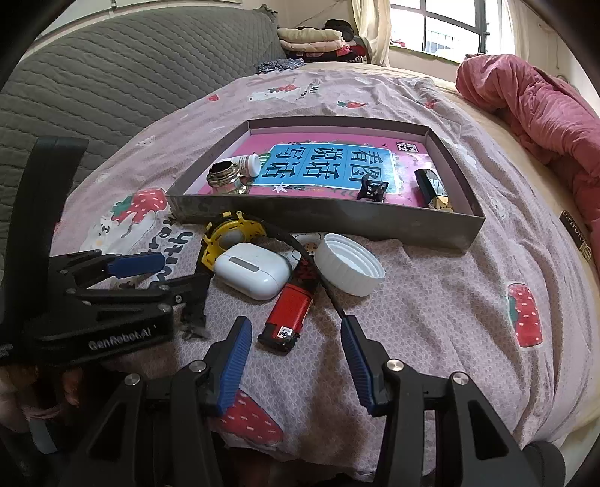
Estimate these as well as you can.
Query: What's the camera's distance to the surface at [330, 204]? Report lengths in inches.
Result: 6.7
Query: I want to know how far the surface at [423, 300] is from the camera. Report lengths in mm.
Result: 151
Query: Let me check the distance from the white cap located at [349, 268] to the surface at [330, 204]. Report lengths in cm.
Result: 5.6
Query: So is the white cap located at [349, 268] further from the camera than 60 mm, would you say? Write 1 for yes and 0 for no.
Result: 1
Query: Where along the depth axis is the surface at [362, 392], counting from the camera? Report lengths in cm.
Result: 7.6
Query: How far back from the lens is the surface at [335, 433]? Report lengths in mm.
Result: 111
